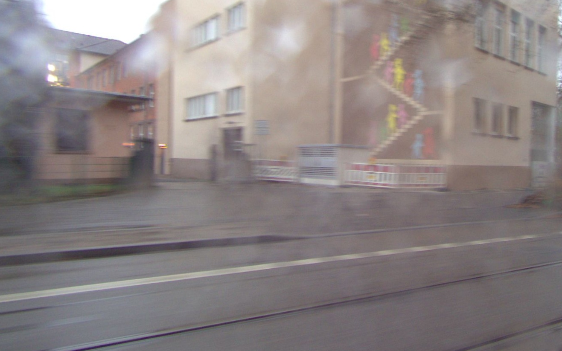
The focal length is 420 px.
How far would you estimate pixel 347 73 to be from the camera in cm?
2228

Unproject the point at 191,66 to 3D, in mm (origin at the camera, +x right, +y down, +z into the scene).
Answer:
(-5170, -6181, 25313)

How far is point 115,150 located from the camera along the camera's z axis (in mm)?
17084

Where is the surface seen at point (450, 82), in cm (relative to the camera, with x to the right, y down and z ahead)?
(727, -383, 1719)

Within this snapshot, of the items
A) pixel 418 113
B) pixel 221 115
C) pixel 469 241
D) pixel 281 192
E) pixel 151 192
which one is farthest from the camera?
pixel 221 115

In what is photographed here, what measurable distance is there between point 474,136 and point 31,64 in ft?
55.1

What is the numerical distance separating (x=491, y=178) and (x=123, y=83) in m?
47.4

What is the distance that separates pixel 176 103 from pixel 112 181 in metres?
14.4

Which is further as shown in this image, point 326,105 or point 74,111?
point 326,105

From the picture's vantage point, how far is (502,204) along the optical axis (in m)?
12.3

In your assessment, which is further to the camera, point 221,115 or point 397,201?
point 221,115

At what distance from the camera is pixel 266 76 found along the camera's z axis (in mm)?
20690

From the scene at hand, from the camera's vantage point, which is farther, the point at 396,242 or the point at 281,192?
the point at 281,192

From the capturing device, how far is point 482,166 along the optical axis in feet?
62.5

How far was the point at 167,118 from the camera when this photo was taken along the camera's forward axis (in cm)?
3397

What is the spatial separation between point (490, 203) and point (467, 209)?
4.35 meters

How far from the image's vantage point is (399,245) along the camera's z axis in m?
16.8

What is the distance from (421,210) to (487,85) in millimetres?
7254

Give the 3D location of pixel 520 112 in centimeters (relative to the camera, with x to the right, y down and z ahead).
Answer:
(1291, -326, 2126)

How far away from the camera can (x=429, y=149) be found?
56.3 feet

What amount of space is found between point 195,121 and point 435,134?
14037 mm

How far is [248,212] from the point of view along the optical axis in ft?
65.7

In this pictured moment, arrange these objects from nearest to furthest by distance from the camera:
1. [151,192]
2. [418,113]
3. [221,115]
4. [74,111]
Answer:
[151,192] → [74,111] → [418,113] → [221,115]
